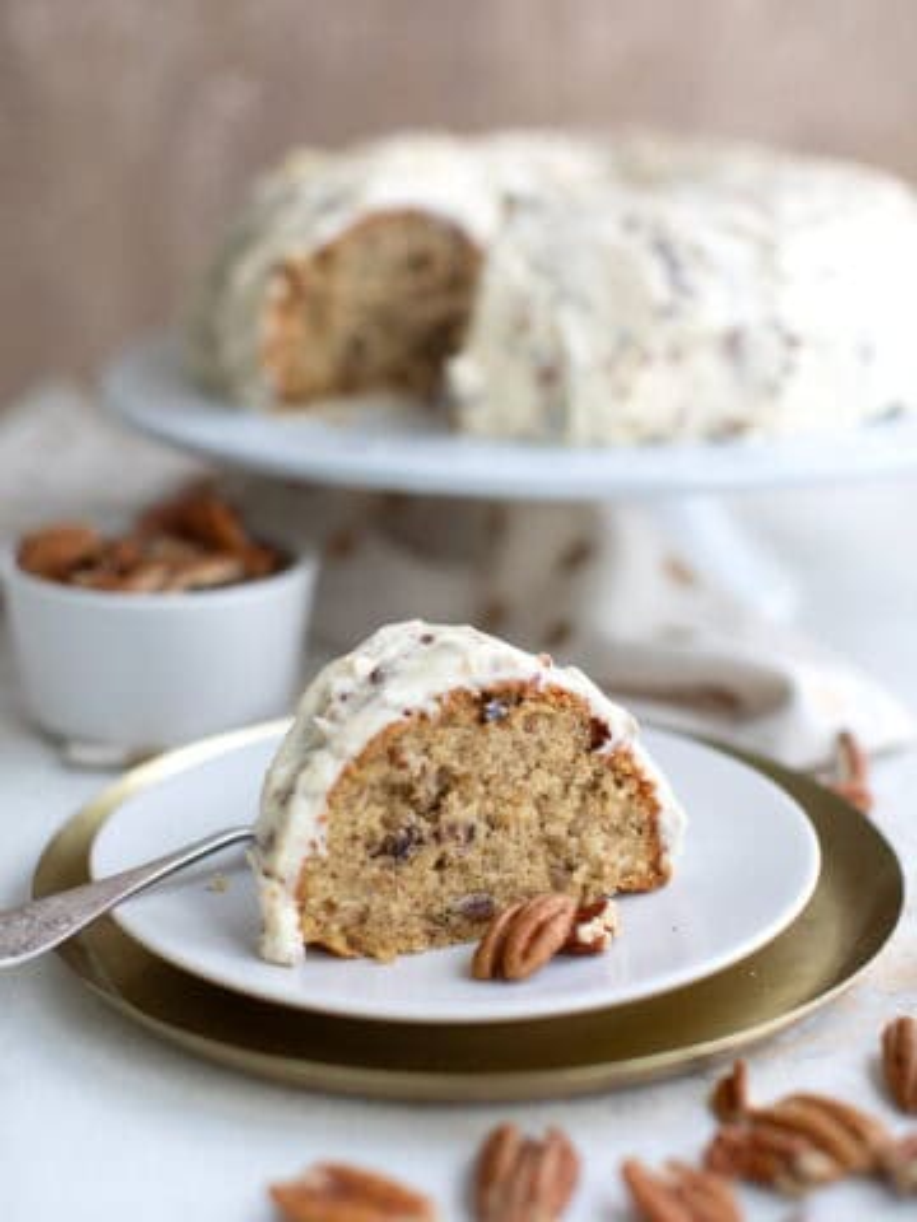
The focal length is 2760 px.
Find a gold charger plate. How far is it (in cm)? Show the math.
Location: (500, 1047)
Edges: (103, 994), (874, 955)
Span in pixels = √((874 − 103)² + (994 − 955)²) = 772 px
Physical span ≈ 18.4 cm
Distance from the camera = focal length × physical span ÷ span in pixels = 2760 × 18.4 ÷ 772 = 65.8 cm
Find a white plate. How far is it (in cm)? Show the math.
Location: (436, 989)
Edges: (95, 877), (808, 897)
Span in pixels = √((808 − 95)² + (897 − 877)²) = 713 px
Physical span ≈ 17.9 cm
Distance from the camera = focal length × physical span ÷ span in pixels = 2760 × 17.9 ÷ 713 = 69.3 cm
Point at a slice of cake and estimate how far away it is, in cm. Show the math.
Location: (452, 795)
Edges: (258, 841), (645, 754)
Span in pixels = √((645 − 258)² + (841 − 754)²) = 397 px
Physical span ≈ 10.0 cm
Distance from the camera = focal length × physical span ÷ span in pixels = 2760 × 10.0 ÷ 397 = 69.5 cm
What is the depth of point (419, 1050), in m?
0.644
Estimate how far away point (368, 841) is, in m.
0.690
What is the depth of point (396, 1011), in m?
0.639
